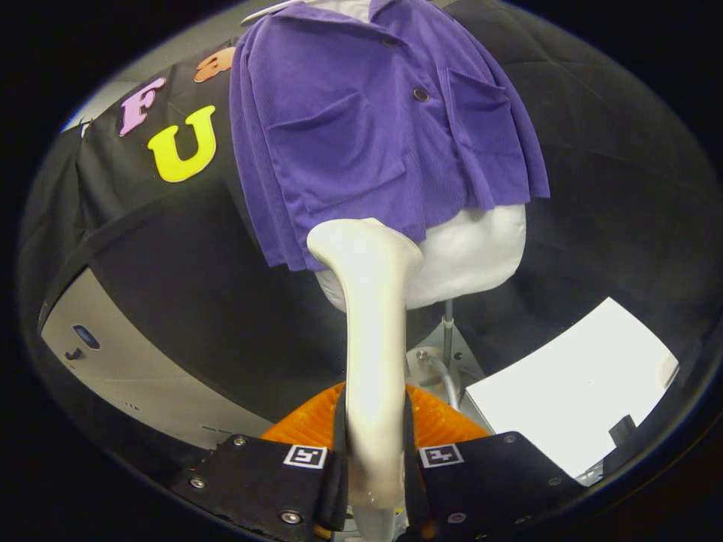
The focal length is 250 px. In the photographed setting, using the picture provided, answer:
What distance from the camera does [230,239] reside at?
366 millimetres

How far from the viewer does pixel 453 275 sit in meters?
0.327

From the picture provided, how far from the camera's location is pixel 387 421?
0.094 meters

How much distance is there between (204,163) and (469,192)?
2.870 feet

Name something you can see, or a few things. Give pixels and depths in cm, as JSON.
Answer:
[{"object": "white mannequin torso", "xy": [472, 252], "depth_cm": 31.2}, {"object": "purple shirt", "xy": [366, 129], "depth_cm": 24.4}, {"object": "garment steamer", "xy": [372, 316], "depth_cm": 13.1}]

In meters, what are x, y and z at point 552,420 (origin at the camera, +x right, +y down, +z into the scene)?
(0.340, 0.305, 0.256)

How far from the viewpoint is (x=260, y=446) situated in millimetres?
59

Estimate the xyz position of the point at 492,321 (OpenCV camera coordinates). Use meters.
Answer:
(0.681, 0.296, 1.137)

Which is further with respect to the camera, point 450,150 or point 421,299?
point 421,299

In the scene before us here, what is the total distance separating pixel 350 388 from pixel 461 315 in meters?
1.452

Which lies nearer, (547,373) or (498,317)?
(547,373)

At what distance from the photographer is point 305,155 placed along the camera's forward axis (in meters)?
0.254

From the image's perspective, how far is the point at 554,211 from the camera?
58.1 cm

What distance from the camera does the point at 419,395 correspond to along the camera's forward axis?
111mm

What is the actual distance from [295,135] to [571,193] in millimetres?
729

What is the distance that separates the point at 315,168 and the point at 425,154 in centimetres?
12.8

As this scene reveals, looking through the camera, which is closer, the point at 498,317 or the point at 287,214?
the point at 287,214

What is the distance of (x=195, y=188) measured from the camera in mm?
314
